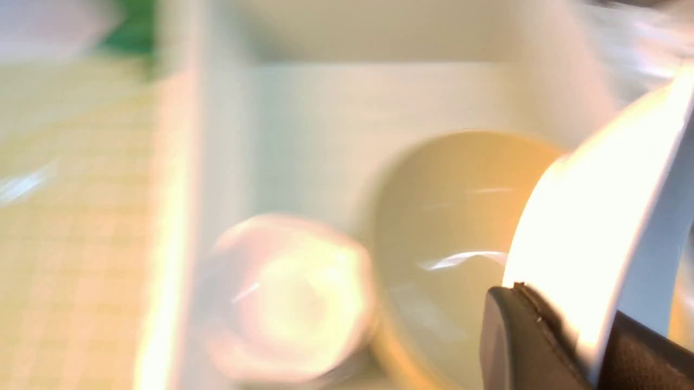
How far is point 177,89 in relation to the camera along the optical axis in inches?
17.06

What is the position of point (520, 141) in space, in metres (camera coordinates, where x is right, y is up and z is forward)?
(0.133, 0.047, 0.382)

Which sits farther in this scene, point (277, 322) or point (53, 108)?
point (53, 108)

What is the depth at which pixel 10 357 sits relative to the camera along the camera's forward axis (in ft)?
1.526

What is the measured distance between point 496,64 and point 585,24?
5.77 inches

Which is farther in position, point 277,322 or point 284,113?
point 284,113

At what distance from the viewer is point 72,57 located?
24.99 inches

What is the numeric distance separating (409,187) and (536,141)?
0.108m

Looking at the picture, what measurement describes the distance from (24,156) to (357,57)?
412mm

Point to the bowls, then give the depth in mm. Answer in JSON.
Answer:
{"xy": [450, 216], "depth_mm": 381}

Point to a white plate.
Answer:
(596, 216)

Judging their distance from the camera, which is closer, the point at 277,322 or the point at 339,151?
the point at 277,322

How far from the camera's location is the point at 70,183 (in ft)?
1.809

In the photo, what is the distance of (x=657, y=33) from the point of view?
52.3cm

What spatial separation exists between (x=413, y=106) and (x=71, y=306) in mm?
431

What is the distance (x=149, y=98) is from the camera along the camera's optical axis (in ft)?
1.978

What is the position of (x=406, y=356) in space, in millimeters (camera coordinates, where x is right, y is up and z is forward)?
(36, -98, 308)

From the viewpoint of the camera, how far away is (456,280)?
37.4 centimetres

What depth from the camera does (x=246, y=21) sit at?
1.889 feet
